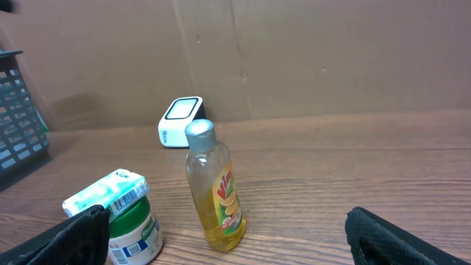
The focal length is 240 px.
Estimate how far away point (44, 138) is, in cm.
62.3
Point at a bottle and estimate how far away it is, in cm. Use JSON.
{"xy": [210, 176], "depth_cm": 25.5}
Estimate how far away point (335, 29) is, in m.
0.505
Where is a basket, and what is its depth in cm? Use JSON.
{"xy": [23, 140], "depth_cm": 57.1}
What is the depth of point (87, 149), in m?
0.670
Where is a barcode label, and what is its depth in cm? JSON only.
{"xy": [126, 199], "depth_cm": 26.6}
